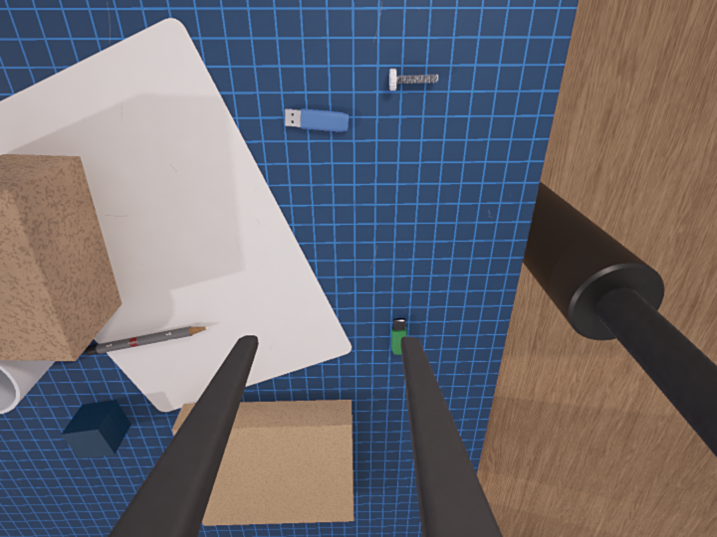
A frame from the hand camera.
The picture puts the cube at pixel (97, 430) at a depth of 44 cm.
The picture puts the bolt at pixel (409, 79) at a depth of 31 cm.
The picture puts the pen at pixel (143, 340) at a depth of 42 cm.
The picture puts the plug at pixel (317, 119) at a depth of 33 cm.
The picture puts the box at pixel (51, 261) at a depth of 31 cm.
